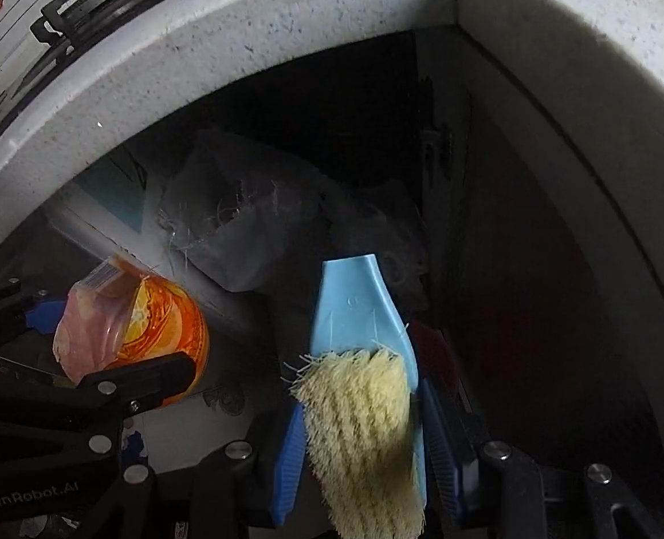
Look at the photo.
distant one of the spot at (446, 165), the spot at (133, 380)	the spot at (446, 165)
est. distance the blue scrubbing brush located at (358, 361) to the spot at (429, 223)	416 millimeters
